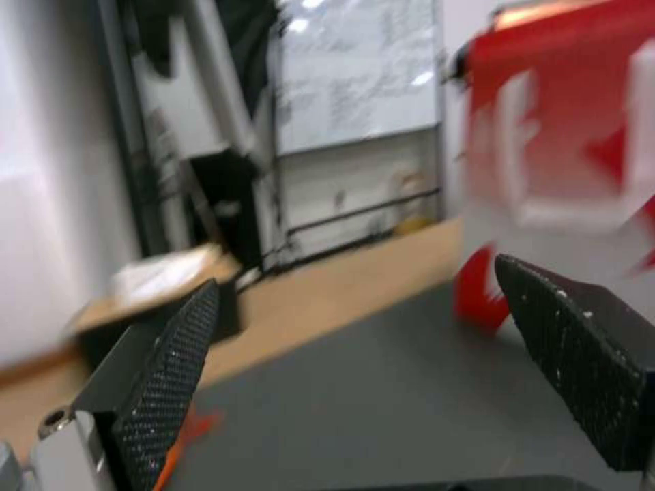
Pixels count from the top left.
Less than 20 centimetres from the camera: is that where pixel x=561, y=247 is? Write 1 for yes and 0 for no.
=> 0
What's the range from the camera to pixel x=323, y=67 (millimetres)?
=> 2481 millimetres
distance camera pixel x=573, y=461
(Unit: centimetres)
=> 27.6 centimetres
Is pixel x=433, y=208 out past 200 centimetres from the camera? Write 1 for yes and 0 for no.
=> 1
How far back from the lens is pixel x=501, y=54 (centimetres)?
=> 35.3 centimetres
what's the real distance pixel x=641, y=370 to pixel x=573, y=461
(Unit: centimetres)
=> 28.4 centimetres
